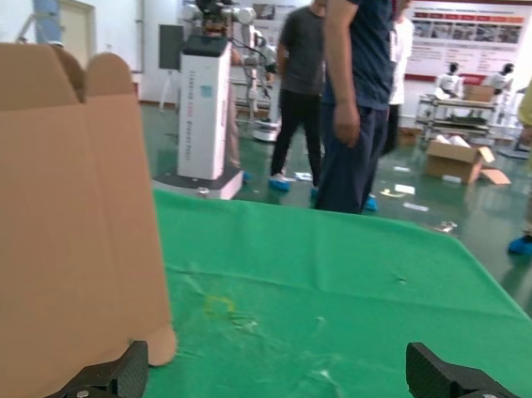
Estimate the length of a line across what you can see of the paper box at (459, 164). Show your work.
Actual span ~ 33.6 cm
Edges: (458, 179), (462, 146)
Apparent span = sqrt((462 - 458)**2 + (179 - 146)**2) = 33 px
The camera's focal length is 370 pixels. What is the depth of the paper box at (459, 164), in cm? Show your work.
Depth = focal length * actual span / apparent span = 370 * 33.6 / 33 = 376.7 cm
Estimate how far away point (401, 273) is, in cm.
58.5
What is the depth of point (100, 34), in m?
5.619
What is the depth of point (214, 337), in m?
0.414
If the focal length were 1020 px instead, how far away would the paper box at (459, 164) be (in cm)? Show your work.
Depth = focal length * actual span / apparent span = 1020 * 33.6 / 33 = 1038.5 cm
